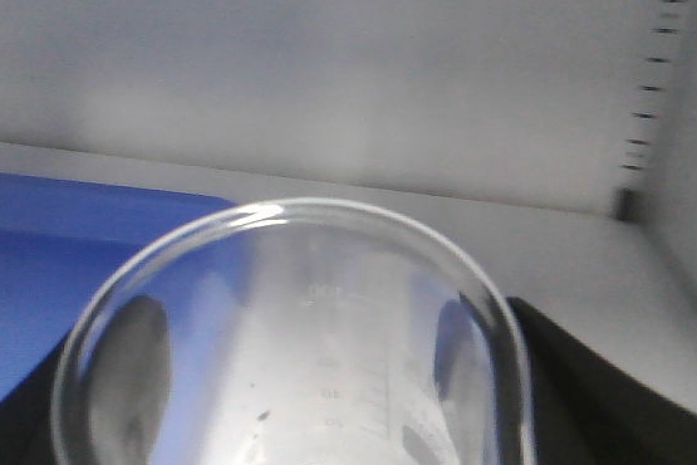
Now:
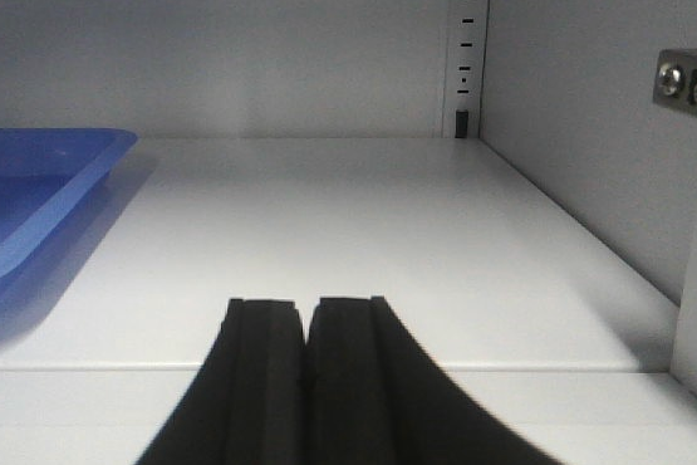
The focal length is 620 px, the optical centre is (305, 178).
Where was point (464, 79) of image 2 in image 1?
[634, 154]
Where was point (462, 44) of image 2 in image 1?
[638, 115]
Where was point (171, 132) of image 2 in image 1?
[283, 168]
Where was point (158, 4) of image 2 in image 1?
[286, 33]
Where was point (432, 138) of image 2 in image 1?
[579, 216]
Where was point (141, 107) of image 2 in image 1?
[254, 139]
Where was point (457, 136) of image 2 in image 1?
[610, 216]
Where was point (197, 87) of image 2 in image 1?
[317, 125]
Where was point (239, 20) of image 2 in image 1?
[373, 59]
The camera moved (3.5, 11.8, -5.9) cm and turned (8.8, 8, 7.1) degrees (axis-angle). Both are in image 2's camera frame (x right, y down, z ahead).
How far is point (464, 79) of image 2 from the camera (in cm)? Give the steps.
Same point in image 1: (634, 154)
Lens distortion: small
With the camera's turn undone = (634, 154) rotated by (-8.8, -8, -7.1) degrees = (531, 215)
Disparity in y = 215 - 79 = 136 px
Pixels from centre = 215 - 178 = 37 px
Depth = (focal length · move down - pixels from centre · move ahead) / disparity = (620 · 11.8 - 37 · (-5.9)) / 136 = (7316 - (-218.3)) / 136 = 7534.3 / 136 = 55.4 cm
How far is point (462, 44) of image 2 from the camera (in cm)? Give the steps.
Same point in image 1: (638, 115)
Lens distortion: small
With the camera's turn undone = (638, 115) rotated by (-8.8, -8, -7.1) degrees = (528, 179)
Disparity in y = 179 - 44 = 135 px
Pixels from centre = 179 - 178 = 1 px
Depth = (focal length · move down - pixels from centre · move ahead) / disparity = (620 · 11.8 - 1 · (-5.9)) / 135 = (7316 - (-5.9)) / 135 = 7321.9 / 135 = 54.2 cm
